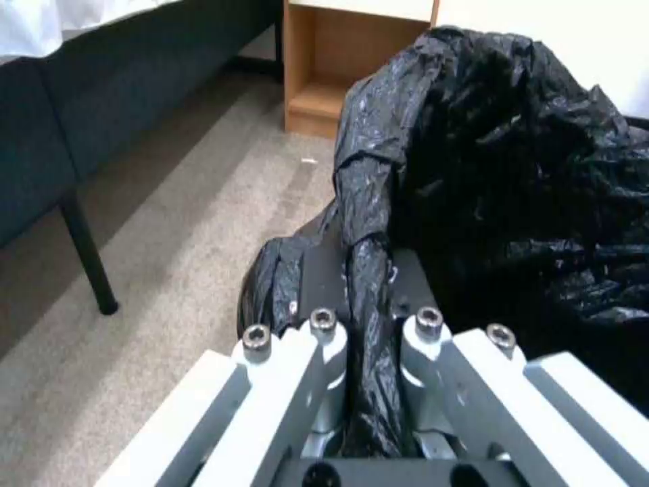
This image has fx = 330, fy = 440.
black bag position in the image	(514, 155)
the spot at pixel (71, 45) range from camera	0.399 metres.
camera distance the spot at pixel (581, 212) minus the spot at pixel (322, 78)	-0.983 metres.
